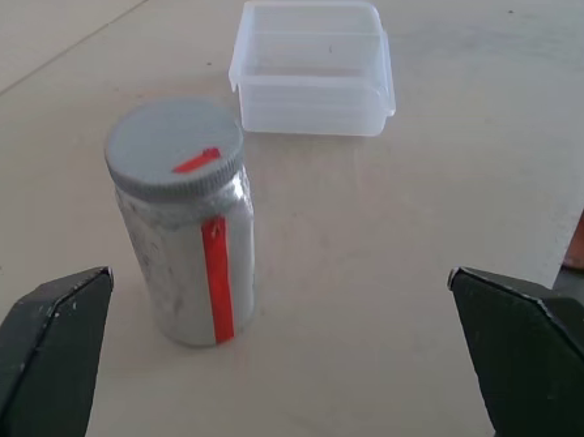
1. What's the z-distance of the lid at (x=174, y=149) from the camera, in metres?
0.174m
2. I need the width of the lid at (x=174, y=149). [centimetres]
4.6cm
